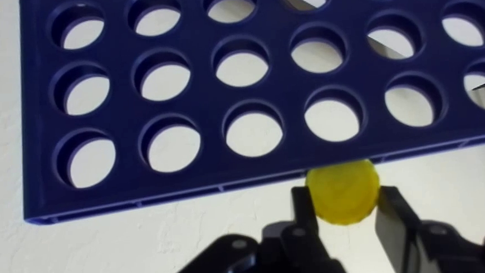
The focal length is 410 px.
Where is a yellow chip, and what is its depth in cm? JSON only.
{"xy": [343, 185], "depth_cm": 16.4}
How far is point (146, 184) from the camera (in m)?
0.163
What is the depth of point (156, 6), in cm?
19.5
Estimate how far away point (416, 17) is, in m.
0.182
